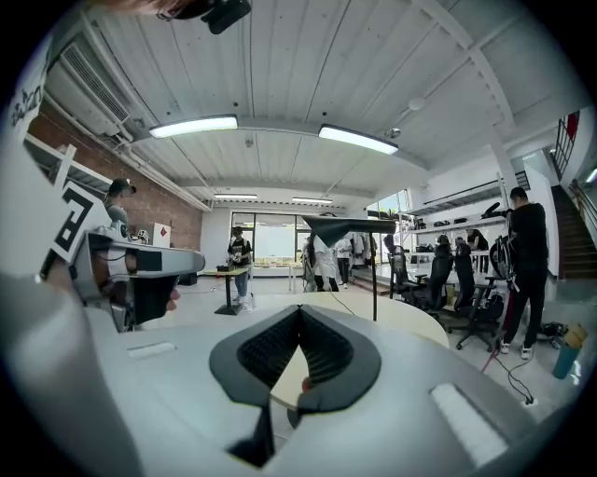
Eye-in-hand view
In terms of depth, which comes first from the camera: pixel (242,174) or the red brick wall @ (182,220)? Pixel (242,174).
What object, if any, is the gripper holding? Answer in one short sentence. The gripper does not appear to be holding any object.
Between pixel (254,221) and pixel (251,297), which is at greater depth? Pixel (254,221).
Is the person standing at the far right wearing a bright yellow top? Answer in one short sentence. No, that person is wearing a black top.
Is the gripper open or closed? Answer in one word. Closed
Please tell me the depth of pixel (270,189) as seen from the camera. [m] 2.96 m.
